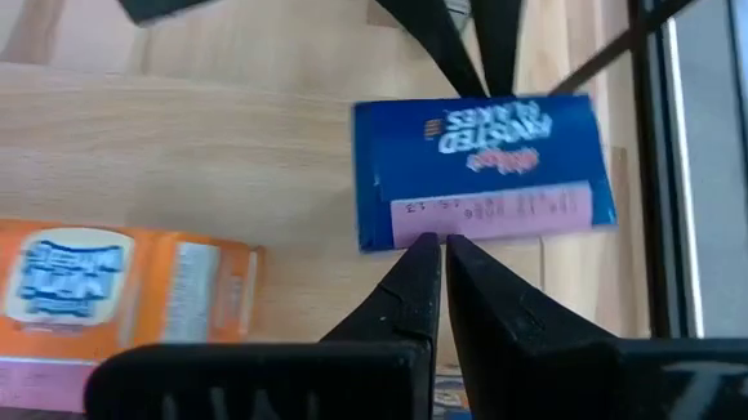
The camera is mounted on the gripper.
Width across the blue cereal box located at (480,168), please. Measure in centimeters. 3.9 cm
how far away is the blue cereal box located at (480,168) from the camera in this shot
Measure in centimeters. 11.3 cm
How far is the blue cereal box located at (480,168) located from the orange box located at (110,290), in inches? 3.7 in
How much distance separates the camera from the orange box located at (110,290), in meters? 0.095 m
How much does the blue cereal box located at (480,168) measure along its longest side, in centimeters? 6.9 cm
